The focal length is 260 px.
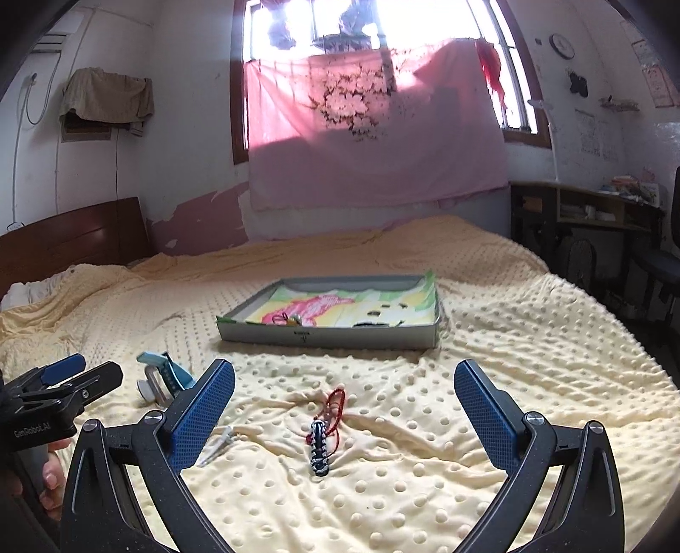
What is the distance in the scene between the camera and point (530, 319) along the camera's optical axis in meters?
0.307

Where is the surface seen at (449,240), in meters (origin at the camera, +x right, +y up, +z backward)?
(0.346, 0.149, -0.788)

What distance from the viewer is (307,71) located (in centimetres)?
104.9

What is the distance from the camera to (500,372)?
0.254 m

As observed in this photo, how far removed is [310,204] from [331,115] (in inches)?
19.28

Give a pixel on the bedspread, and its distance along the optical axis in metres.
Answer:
(510, 383), 0.234 metres

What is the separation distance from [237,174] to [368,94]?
832 millimetres

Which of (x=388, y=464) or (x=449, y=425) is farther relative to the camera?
(x=449, y=425)

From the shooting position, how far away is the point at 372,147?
112.8 centimetres

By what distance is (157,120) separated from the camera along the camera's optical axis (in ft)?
3.946

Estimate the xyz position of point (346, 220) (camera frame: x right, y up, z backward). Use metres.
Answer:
(0.020, 0.335, -1.284)

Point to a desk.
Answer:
(595, 220)

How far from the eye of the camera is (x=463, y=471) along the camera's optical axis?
149 millimetres

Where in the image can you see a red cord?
(336, 414)

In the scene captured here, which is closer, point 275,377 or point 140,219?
point 275,377

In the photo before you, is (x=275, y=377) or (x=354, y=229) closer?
(x=275, y=377)

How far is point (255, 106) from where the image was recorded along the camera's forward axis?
45.25 inches

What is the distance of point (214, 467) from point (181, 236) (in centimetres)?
171.2

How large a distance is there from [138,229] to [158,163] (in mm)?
477

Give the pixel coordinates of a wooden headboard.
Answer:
(72,242)

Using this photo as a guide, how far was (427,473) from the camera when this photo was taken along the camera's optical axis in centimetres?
15.8
